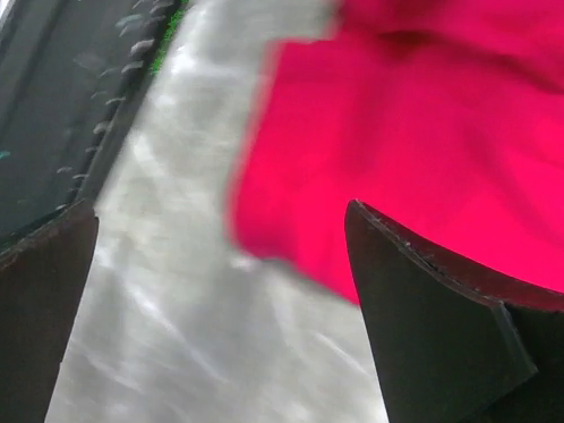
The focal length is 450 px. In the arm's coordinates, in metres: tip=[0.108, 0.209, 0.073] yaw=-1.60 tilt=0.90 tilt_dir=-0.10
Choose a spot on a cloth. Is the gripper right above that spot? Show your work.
Cloth: at (435, 110)
Spot straight below the gripper: (212, 198)
Offset right in the image ≈ 0.104 m
Offset up in the image ≈ 0.041 m
Image right, in the arm's axes = (cos(yaw), sin(yaw)) = (cos(-1.60), sin(-1.60)) = (-0.029, -1.000)
Image up, in the arm's axes = (-sin(yaw), cos(yaw)) = (1.000, -0.029)
Move = offset right · image right + offset up · image up = 0.104 · (-0.029, -1.000) + 0.041 · (1.000, -0.029) = (0.038, -0.105) m
Target = tip + move = (0.108, 0.209) + (0.038, -0.105) = (0.146, 0.104) m
Distance to move = √(0.038² + (-0.105)²) = 0.112 m
Lined up (within 0.02 m)? 0.112 ≥ 0.02, so no
